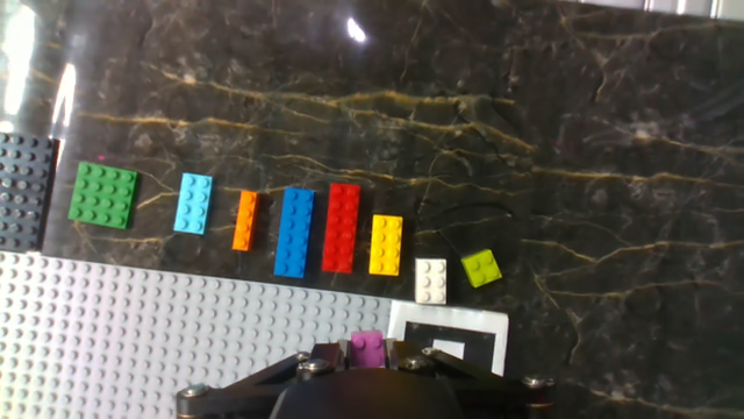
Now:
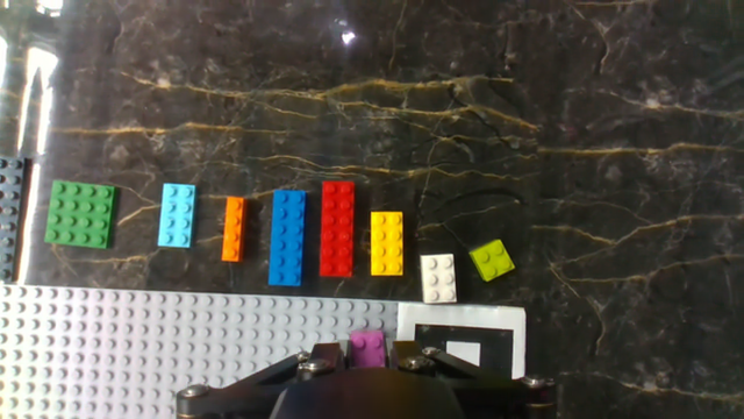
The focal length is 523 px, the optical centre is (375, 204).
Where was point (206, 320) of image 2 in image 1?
[213, 302]
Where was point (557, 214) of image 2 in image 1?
[545, 230]
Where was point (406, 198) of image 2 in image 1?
[406, 204]
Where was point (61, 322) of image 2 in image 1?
[77, 294]
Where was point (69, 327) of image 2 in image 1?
[85, 299]
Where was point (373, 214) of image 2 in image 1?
[375, 217]
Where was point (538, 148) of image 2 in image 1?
[533, 167]
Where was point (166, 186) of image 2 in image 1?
[185, 176]
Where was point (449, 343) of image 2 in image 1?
[436, 342]
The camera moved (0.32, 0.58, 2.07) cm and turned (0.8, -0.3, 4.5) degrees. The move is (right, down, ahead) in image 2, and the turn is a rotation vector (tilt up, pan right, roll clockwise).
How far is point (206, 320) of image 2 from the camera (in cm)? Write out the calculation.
In image 1: (213, 302)
Lens distortion: small
Without the rotation = (213, 302) rotated by (-0.8, 0.3, -4.5) degrees = (224, 322)
Disparity in x = 224 - 206 = 18 px
Pixels from centre = 224 - 375 = -151 px
Depth = (focal length · move right - pixels from centre · move ahead) / disparity = (523 · 0.32 - (-151) · 2.07) / 18 = (167.36 - (-312.57)) / 18 = 479.93 / 18 = 26.7 cm
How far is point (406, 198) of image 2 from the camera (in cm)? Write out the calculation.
In image 1: (406, 204)
Lens distortion: small
Without the rotation = (406, 204) rotated by (-0.8, 0.3, -4.5) degrees = (409, 209)
Disparity in y = 209 - 198 = 11 px
Pixels from centre = 209 - 204 = 5 px
Depth = (focal length · move down - pixels from centre · move ahead) / disparity = (523 · 0.58 - 5 · 2.07) / 11 = (303.34 - 10.35) / 11 = 292.99 / 11 = 26.6 cm
